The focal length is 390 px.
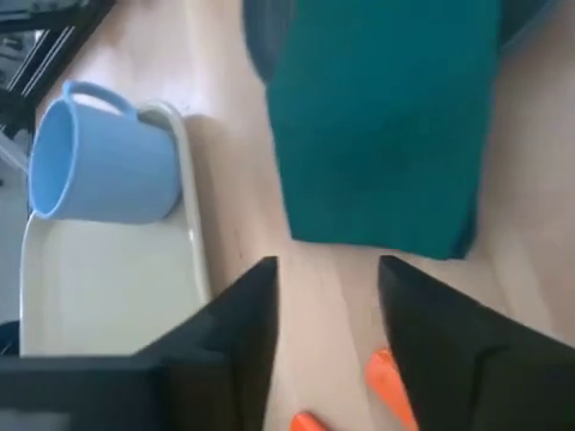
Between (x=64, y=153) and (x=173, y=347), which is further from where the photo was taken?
(x=64, y=153)

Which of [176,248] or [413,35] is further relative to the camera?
[176,248]

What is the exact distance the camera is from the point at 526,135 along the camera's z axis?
16.4 centimetres

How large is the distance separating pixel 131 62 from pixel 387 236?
0.364 metres

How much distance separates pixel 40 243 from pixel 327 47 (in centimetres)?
47.0

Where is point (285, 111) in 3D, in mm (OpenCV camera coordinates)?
(-1, -57, 212)

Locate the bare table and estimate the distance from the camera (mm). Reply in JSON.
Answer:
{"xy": [324, 313], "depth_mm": 222}

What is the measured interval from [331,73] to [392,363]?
0.492ft

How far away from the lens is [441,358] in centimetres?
7.0

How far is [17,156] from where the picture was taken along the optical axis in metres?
0.579

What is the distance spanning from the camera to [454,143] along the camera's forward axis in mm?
149

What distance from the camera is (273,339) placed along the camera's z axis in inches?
3.62

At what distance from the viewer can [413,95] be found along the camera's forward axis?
165 millimetres

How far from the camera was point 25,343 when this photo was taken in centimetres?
47.2

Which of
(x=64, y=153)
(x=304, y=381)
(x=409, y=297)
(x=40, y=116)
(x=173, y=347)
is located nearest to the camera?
(x=173, y=347)

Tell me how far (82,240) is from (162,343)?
0.441 meters

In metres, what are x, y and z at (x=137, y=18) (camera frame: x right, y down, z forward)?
(-0.164, -0.216, 0.419)

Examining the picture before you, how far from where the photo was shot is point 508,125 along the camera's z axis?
0.555 ft
